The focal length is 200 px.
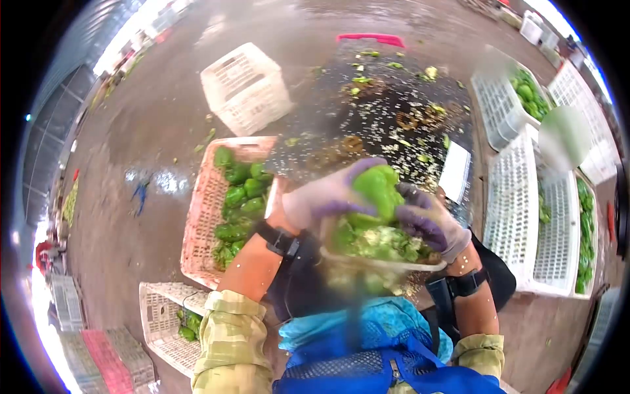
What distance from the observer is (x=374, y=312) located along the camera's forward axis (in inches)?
14.56

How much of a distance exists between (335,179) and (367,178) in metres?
0.046

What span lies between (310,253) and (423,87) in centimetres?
69.7

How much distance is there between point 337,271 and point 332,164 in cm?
44.6

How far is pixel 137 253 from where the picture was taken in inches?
35.63

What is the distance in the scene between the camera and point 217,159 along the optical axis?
69.8cm

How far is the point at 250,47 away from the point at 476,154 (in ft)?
4.389

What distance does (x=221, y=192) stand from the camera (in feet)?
2.610

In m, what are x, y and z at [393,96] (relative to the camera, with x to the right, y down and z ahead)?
(0.244, -0.386, 0.573)

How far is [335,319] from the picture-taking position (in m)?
0.367

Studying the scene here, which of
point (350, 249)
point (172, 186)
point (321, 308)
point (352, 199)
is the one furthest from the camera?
point (172, 186)

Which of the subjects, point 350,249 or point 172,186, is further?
point 172,186

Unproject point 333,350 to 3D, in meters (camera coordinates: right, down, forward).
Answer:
(0.021, 0.255, 0.305)

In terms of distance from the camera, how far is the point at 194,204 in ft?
2.089

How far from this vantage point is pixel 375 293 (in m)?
0.726

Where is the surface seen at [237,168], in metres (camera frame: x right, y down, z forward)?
(-0.340, -0.169, 0.755)

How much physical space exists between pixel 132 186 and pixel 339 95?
154.8 cm

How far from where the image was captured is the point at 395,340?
0.998ft

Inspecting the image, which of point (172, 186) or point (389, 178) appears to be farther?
point (172, 186)

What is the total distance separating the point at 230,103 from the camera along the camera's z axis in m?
0.747

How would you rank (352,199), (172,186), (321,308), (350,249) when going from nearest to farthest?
(352,199), (321,308), (350,249), (172,186)

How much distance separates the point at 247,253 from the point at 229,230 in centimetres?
56.6

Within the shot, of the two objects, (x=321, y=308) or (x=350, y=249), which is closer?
(x=321, y=308)
